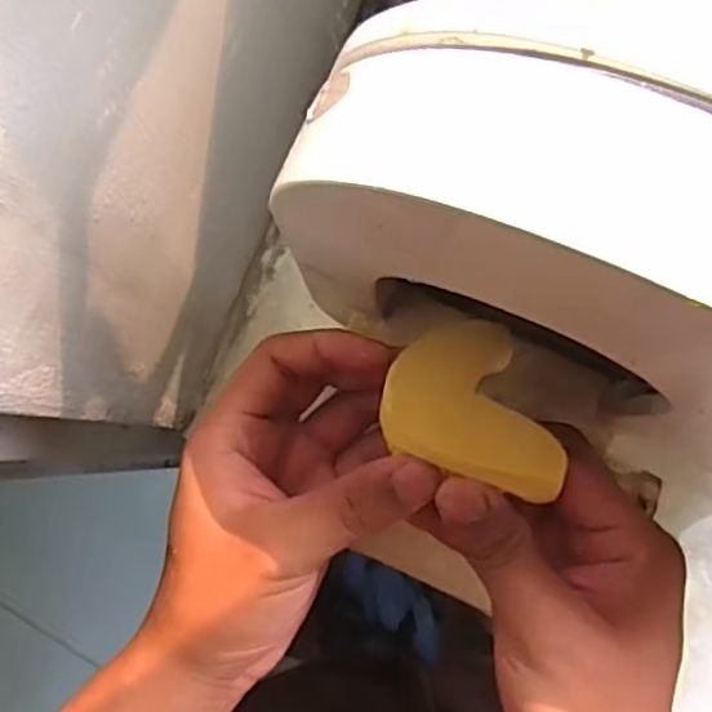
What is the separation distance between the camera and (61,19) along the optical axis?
0.21m

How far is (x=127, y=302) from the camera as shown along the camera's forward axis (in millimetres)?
333

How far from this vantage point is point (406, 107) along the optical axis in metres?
0.18

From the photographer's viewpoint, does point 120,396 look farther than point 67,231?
Yes

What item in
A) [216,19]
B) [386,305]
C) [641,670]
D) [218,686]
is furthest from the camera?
[386,305]

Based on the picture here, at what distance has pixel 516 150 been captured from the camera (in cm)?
16.0

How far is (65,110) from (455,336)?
0.482 feet

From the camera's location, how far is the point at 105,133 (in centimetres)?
25.5

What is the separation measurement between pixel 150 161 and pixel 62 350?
8.2 cm

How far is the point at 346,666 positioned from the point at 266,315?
9.27 inches

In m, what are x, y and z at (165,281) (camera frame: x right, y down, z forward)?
(-0.094, -0.037, 0.372)

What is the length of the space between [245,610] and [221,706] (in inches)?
2.32

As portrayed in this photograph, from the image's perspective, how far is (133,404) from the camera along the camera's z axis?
39.5 centimetres

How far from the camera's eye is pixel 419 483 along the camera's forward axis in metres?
0.25

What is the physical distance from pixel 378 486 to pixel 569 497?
66 millimetres

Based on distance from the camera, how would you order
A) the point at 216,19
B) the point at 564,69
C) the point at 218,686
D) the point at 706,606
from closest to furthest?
1. the point at 564,69
2. the point at 218,686
3. the point at 216,19
4. the point at 706,606

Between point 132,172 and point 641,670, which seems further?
point 132,172

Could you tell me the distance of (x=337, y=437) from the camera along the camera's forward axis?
30.9 cm

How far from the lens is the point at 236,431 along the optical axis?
0.27m

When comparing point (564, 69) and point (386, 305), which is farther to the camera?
point (386, 305)

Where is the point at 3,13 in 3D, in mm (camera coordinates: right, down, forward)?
(-86, -84, 185)

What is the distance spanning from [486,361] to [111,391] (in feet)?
0.60

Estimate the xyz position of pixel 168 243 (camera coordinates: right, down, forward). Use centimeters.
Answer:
(-8.8, -5.3, 35.6)
